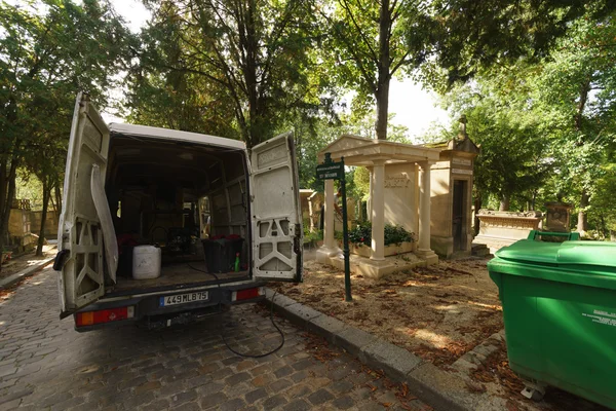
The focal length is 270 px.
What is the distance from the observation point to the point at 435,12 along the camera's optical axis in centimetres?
692

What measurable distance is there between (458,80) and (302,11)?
466 centimetres

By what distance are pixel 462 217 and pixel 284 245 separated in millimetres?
7805

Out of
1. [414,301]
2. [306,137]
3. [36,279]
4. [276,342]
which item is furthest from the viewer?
[306,137]

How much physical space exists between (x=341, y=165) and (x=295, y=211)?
4.65 ft

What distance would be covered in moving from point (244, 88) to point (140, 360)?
7.09 metres

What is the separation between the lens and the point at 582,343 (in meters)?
1.86

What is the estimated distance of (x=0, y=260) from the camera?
23.0 ft

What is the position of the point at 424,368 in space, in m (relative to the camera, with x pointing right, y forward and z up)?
(1.15, 2.66, -1.61)

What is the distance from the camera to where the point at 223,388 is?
2650 mm

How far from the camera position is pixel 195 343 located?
141 inches

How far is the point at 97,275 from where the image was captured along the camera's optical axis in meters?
2.80

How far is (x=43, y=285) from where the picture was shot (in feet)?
22.0

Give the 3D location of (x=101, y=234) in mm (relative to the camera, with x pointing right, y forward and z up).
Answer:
(-2348, 3061, -332)

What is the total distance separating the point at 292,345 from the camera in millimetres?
3510

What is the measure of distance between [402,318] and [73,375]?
405 centimetres

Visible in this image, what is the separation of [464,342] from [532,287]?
1.53 m

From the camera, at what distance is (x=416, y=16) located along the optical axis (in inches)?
260

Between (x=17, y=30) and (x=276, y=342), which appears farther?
(x=17, y=30)

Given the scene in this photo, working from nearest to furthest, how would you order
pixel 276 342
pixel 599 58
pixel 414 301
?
pixel 276 342 → pixel 414 301 → pixel 599 58

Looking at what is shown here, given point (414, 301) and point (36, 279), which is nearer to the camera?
point (414, 301)

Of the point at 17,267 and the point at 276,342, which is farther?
the point at 17,267

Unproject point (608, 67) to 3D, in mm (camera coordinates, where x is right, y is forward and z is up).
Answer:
(13805, 12398, 6348)
